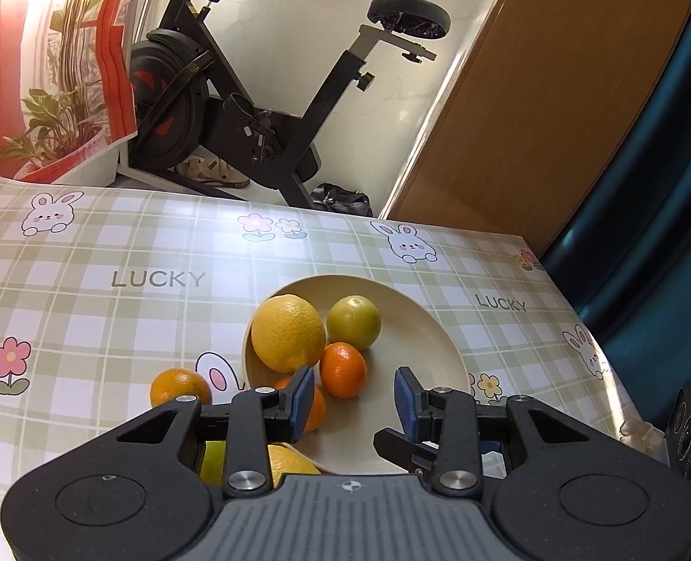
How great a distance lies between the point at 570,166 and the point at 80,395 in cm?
71.9

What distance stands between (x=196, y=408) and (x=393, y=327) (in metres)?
0.26

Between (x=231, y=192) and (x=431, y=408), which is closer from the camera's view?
(x=431, y=408)

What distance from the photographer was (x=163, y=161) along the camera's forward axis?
3.398ft

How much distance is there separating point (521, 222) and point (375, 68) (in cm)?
72.5

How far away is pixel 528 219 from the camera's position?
0.60 meters

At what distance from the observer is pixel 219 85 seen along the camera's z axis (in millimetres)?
868

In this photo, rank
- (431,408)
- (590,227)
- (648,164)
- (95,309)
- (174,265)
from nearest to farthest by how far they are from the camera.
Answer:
1. (431,408)
2. (95,309)
3. (174,265)
4. (648,164)
5. (590,227)

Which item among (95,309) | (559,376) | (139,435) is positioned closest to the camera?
(139,435)

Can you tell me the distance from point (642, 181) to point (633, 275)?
0.532ft

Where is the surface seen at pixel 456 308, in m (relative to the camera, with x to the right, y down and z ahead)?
(0.127, 0.032, 0.398)

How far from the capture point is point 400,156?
119.2cm

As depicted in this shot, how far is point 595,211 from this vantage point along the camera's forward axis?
20.47 inches

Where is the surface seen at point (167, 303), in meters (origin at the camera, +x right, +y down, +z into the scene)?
(-0.152, 0.019, 0.281)

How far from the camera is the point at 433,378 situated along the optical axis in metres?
0.31

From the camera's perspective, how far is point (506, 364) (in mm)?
357

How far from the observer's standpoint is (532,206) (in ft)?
1.92

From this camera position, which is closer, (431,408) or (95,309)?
(431,408)

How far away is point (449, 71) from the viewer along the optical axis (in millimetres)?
921

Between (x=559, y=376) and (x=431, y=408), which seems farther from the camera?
(x=559, y=376)

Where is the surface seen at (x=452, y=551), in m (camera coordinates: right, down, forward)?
(0.016, 0.041, 0.041)

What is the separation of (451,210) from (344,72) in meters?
0.46

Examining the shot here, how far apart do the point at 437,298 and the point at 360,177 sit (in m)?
0.95
